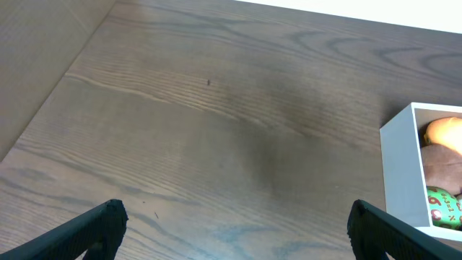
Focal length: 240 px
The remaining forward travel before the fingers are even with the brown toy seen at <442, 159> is 221 mm.
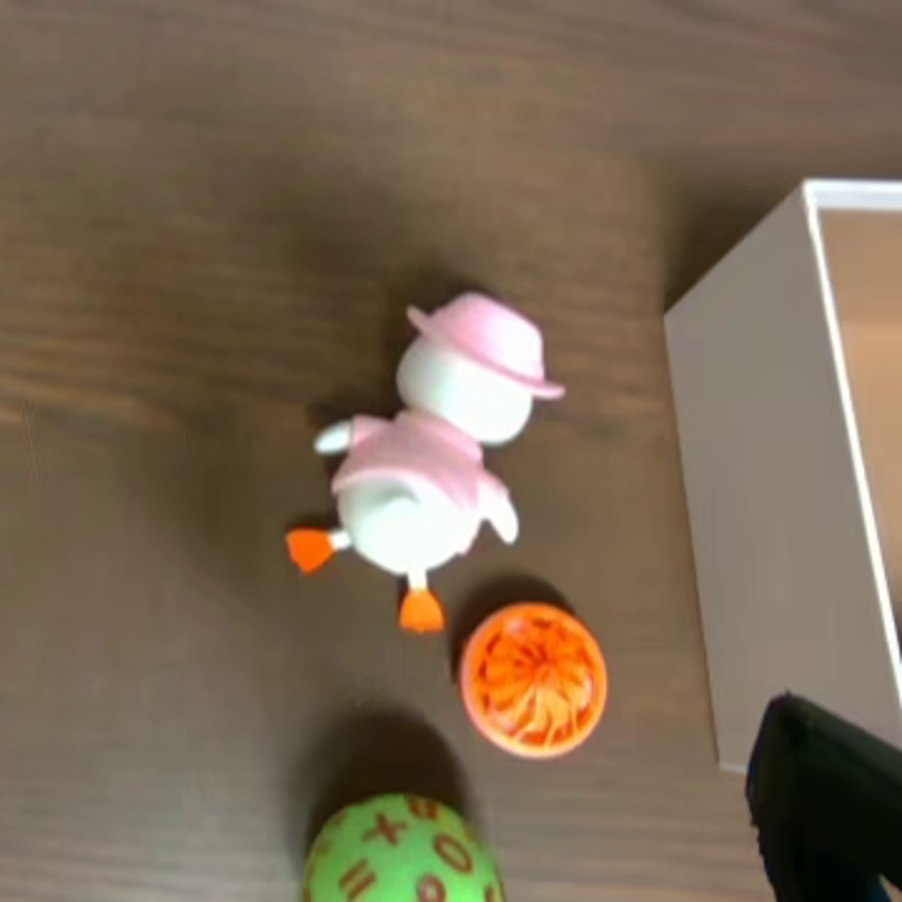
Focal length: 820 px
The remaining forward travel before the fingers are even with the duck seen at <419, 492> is 169 mm.
